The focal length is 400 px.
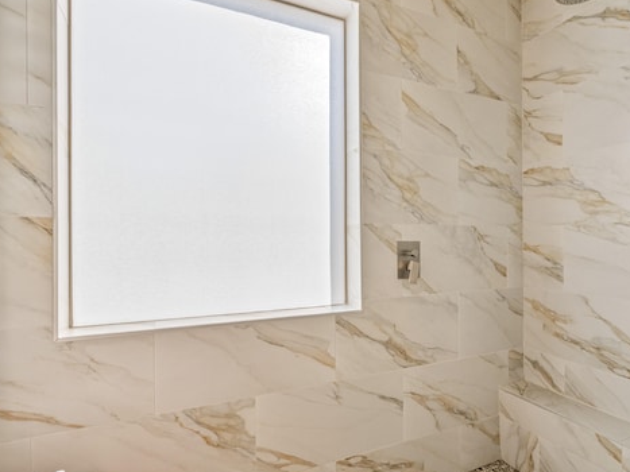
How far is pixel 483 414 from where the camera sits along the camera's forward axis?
1.80 metres

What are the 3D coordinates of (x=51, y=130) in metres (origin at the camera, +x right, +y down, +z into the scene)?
(-0.75, -0.30, 1.20)

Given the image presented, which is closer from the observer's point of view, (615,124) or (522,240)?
(615,124)

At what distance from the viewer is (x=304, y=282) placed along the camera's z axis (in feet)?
5.31

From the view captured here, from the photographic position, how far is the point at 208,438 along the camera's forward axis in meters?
1.33

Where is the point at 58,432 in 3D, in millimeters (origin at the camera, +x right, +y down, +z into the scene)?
(-726, 559, 1179)

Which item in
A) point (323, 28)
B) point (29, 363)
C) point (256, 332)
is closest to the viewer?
point (29, 363)

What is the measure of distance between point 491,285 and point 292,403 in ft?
3.47

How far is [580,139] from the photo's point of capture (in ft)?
5.52

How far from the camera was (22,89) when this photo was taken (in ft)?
3.85

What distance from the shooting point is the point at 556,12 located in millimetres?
1796

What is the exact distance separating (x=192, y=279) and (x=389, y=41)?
3.97 ft

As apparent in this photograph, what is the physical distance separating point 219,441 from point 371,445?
1.99 ft

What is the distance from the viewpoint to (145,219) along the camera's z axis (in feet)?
4.55

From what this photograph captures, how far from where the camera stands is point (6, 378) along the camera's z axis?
1.14 metres

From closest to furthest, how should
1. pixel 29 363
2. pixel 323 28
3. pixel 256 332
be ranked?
pixel 29 363 < pixel 256 332 < pixel 323 28

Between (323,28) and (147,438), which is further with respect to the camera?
(323,28)

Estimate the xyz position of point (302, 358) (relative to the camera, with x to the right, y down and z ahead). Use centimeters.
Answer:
(-4, 45, 147)

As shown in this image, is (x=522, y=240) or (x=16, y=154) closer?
(x=16, y=154)

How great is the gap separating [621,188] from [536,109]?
56 cm

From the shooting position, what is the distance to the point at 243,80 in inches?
60.5

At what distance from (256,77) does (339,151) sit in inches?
16.8

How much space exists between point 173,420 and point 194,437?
95mm
